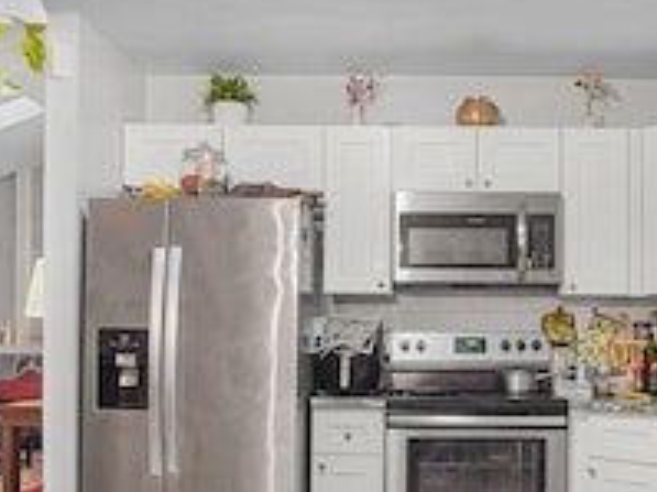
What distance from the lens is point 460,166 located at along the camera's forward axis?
4.31m

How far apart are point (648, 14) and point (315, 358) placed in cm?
196

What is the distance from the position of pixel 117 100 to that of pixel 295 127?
78 cm

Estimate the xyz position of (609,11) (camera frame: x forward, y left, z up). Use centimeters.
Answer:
(379, -109, 89)

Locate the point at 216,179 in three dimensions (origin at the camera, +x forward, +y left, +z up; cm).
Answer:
(421, 44, 26)

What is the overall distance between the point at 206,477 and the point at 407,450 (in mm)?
796

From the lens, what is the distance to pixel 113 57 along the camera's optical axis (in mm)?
4481

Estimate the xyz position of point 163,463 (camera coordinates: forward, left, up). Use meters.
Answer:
(3.81, 0.62, -0.85)

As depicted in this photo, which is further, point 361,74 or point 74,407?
point 361,74

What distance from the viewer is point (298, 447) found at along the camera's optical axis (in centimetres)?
385

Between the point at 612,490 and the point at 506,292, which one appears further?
the point at 506,292

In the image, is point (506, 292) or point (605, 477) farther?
point (506, 292)

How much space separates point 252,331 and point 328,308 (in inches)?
33.2

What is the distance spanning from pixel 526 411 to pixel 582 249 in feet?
2.71

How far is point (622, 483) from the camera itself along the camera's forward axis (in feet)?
12.0

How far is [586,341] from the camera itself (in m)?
4.40

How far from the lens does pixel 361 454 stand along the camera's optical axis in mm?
3943

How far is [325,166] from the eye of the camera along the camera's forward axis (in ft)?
14.4

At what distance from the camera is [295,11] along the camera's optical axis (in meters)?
3.98

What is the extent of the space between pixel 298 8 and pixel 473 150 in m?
0.96

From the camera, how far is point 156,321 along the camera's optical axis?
12.6 ft
